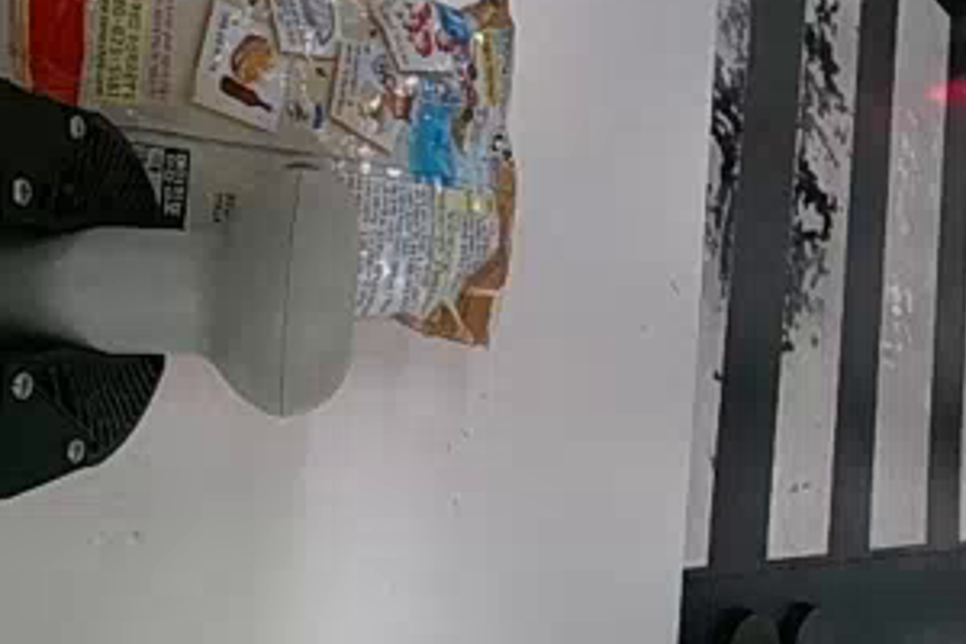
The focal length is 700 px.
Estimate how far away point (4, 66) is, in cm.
24.7
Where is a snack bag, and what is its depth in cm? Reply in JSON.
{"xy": [198, 27], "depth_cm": 22.8}
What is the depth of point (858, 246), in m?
2.44
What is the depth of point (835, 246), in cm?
234.1
